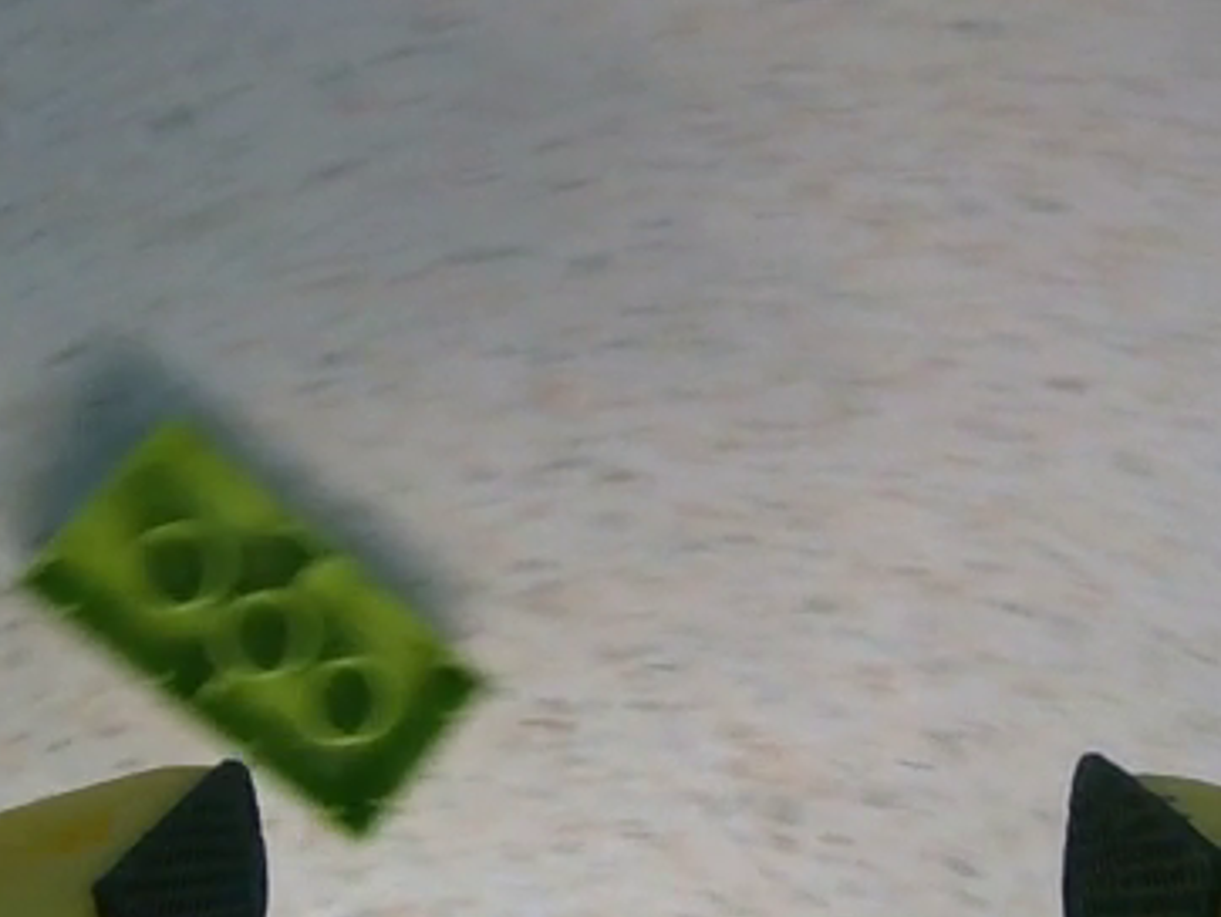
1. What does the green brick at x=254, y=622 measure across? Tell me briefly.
I'd estimate 0.030 meters.
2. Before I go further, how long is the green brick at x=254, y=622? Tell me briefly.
Roughly 0.061 meters.
